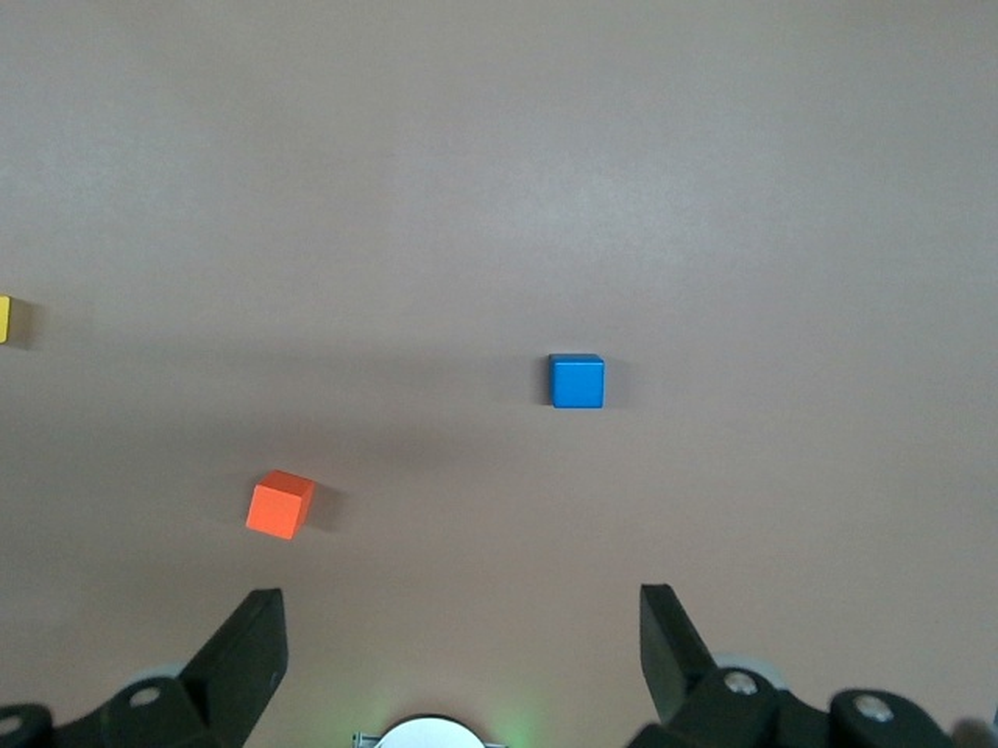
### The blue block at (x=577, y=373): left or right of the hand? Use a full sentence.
To bring the tool in line with the blue block at (x=577, y=373), nudge it right.

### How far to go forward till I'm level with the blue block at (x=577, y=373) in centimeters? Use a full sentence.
The blue block at (x=577, y=373) lies ahead of the gripper tips, along the gripper axis, by 43.8 centimeters.

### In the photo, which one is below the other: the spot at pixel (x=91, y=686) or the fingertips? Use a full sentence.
In the photo, the spot at pixel (x=91, y=686) is below the fingertips.

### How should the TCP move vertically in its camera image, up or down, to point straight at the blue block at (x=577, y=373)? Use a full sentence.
In my own camera frame, to point at the blue block at (x=577, y=373) I have to go up.

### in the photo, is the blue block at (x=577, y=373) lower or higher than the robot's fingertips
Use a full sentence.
In the photo, the blue block at (x=577, y=373) appears higher than the robot's fingertips.

